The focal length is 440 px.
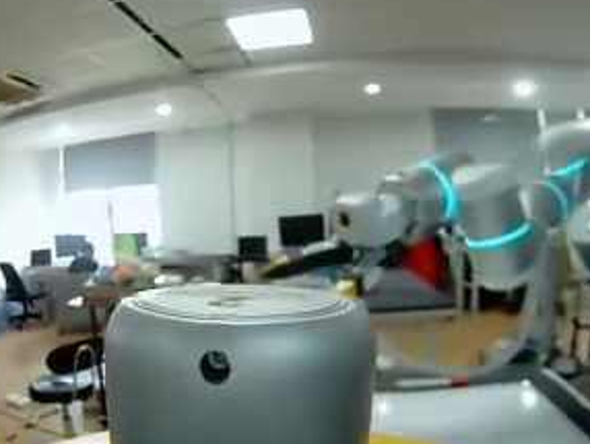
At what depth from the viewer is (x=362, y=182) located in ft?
15.997

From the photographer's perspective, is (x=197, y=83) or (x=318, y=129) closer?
(x=197, y=83)

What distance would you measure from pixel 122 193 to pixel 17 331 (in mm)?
2127

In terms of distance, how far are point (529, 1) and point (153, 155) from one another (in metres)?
4.303

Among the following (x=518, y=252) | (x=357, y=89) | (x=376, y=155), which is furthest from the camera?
(x=376, y=155)

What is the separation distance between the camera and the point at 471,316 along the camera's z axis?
4093 mm

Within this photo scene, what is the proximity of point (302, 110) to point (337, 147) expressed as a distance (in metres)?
0.590

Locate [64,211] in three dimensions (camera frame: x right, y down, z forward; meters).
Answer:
(-2.951, -0.165, 5.094)

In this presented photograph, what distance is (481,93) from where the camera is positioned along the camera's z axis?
4412 millimetres

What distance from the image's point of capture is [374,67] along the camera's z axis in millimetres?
3832

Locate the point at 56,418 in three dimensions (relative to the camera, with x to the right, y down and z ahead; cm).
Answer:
(-140.7, 117.1, 214.3)

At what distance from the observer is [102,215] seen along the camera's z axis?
5055 millimetres

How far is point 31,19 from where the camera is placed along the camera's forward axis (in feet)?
7.810

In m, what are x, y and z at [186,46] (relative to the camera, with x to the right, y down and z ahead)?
(-0.877, -1.490, 3.395)

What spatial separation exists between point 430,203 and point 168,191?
4716 mm

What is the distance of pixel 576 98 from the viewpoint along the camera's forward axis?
4.259m

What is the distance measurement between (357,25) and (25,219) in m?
4.715

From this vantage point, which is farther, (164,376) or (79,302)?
(79,302)

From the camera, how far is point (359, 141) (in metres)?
4.902

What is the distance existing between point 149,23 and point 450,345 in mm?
3355

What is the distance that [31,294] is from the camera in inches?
185.66

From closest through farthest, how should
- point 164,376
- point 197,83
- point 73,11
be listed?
1. point 164,376
2. point 73,11
3. point 197,83
